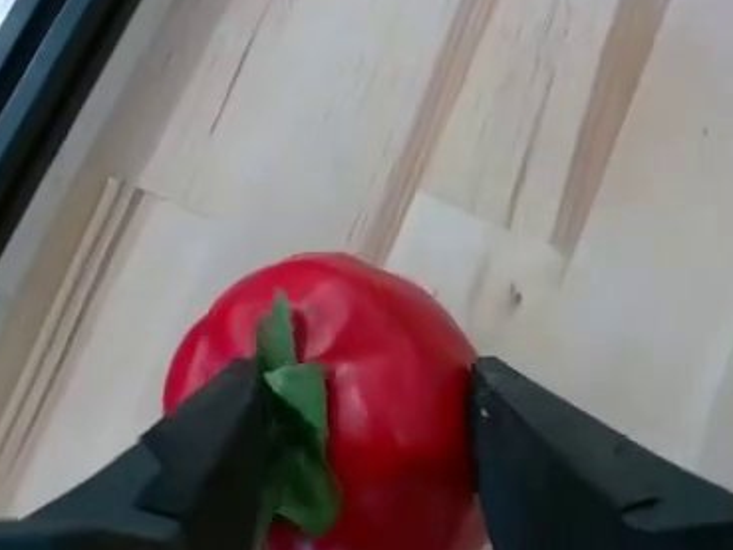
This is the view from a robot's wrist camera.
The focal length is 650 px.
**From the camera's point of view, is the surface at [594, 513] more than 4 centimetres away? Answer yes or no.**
Yes.

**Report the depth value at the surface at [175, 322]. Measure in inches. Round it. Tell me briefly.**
The z-distance from the camera to the surface at [175, 322] is 6 inches.

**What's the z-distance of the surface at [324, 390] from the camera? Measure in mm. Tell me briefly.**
From the viewpoint of this photo, the surface at [324, 390] is 93 millimetres away.

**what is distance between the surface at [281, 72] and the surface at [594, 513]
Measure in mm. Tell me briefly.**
The 3D distance between the surface at [281, 72] and the surface at [594, 513] comes to 130 millimetres.

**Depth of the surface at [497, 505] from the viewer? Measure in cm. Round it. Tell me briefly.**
The range from the camera to the surface at [497, 505] is 9 centimetres.

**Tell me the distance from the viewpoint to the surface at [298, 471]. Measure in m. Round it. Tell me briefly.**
In this image, the depth of the surface at [298, 471] is roughly 0.09 metres.

